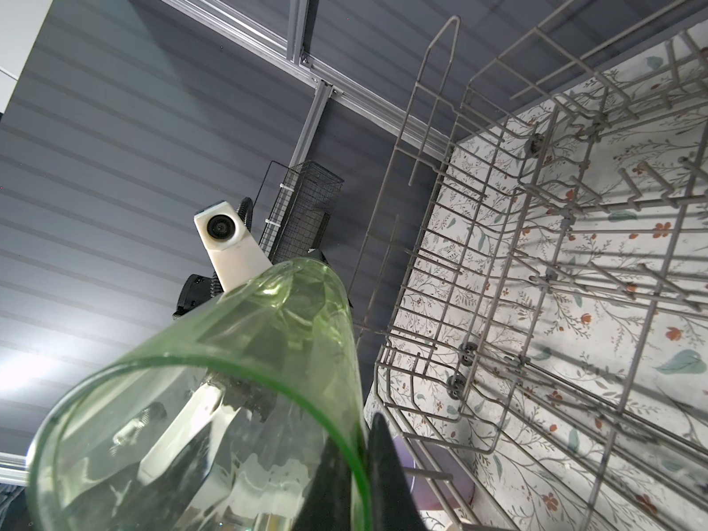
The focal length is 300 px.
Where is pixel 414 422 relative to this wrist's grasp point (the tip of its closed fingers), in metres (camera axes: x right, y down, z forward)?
(0.114, 0.231, 0.475)

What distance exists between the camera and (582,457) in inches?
11.76

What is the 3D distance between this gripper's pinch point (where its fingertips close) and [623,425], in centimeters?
32.5

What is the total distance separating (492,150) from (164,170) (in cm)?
73.5

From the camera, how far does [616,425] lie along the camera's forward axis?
0.28m

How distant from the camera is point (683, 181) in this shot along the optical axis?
0.29 meters

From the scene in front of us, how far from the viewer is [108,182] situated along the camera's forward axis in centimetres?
66.4

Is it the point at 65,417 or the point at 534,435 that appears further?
the point at 534,435

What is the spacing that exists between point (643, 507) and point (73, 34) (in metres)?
1.12

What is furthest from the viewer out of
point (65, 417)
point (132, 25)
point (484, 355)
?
point (132, 25)

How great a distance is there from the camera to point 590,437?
0.30 meters

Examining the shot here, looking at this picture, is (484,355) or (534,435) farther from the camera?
(484,355)

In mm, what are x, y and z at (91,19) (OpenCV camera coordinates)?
(-559, -494, 634)

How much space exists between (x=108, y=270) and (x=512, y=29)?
90.5 cm

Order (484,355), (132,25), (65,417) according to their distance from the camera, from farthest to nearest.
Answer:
(132,25) > (484,355) > (65,417)

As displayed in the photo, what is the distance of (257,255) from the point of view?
0.28 meters

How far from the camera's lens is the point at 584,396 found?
1.034 ft

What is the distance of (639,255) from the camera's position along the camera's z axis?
12.10 inches

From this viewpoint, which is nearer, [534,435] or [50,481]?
[50,481]

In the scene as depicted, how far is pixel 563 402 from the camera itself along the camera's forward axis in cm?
32.4

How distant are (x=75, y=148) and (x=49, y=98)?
0.330 feet

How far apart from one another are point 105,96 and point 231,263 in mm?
675

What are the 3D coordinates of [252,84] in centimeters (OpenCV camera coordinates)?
(-24.7, -41.5, 72.3)

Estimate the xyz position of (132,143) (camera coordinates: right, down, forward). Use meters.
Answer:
(-0.494, -0.256, 0.670)

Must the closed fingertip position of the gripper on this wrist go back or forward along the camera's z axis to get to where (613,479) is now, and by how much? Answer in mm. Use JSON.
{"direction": "forward", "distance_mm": 176}

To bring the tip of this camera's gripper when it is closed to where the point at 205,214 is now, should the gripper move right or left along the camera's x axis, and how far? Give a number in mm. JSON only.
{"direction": "left", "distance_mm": 124}

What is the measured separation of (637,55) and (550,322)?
0.35 meters
